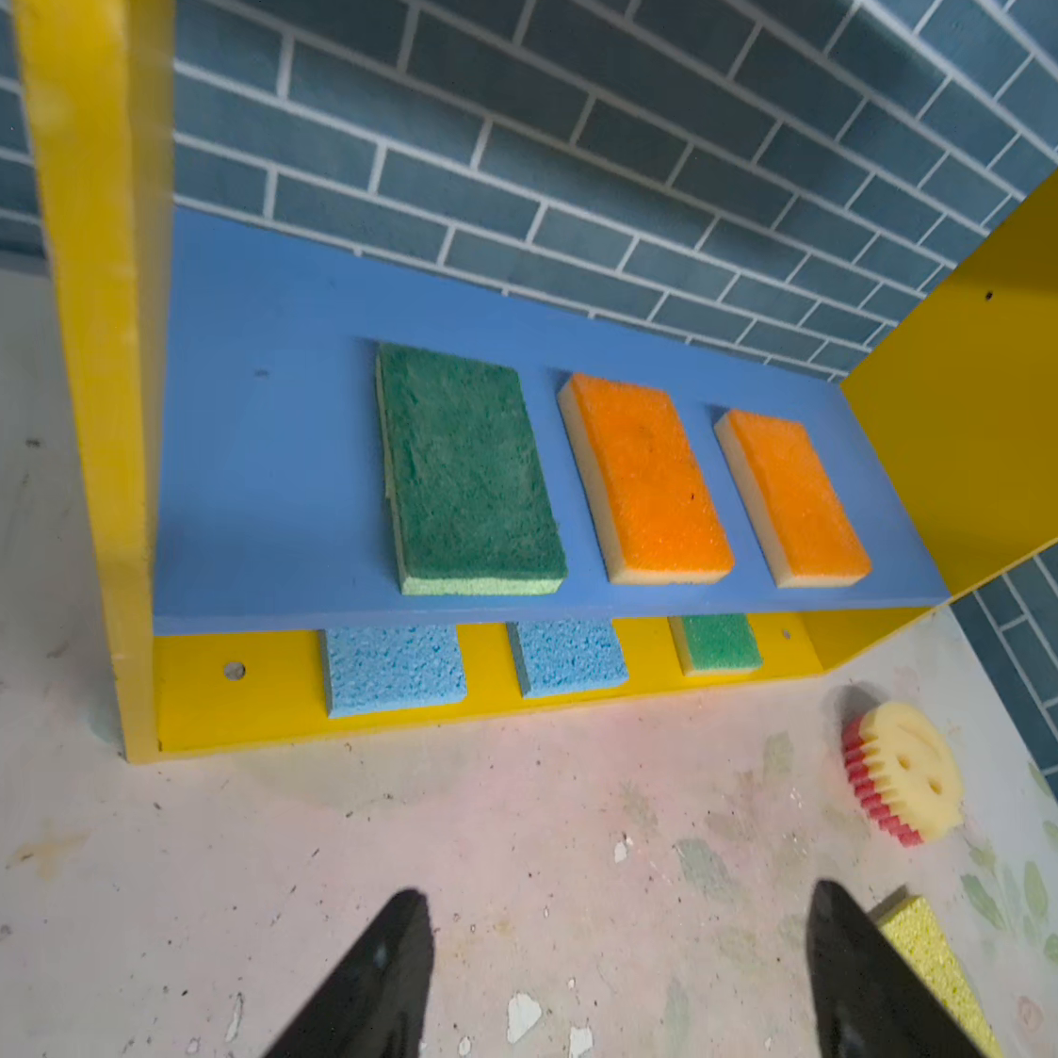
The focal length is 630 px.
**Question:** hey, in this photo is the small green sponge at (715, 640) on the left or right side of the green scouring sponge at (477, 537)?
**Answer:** Right.

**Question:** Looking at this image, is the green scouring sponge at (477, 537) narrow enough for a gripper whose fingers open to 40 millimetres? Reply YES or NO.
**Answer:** NO.

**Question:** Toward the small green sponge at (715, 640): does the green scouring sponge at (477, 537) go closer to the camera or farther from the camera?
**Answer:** Farther.

